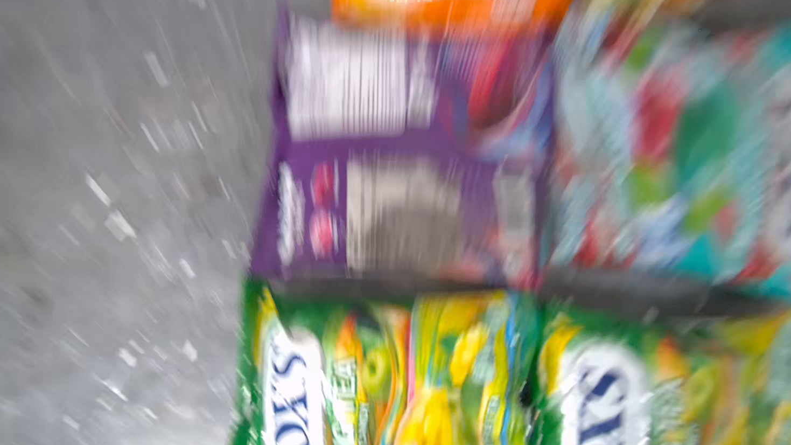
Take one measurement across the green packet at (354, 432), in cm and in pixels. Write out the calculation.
Actual size ≈ 14.6 cm
Endpoints: (234, 427), (526, 440)
Size in the image = √((526 − 234)² + (440 − 427)²) = 292 px
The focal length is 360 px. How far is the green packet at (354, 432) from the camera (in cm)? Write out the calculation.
Depth = focal length × actual size ÷ size in the image = 360 × 14.6 ÷ 292 = 18.0 cm
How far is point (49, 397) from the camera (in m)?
0.207
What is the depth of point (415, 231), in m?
0.178
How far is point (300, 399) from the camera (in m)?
0.171
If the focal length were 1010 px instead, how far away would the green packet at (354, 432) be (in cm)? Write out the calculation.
Depth = focal length × actual size ÷ size in the image = 1010 × 14.6 ÷ 292 = 50.5 cm
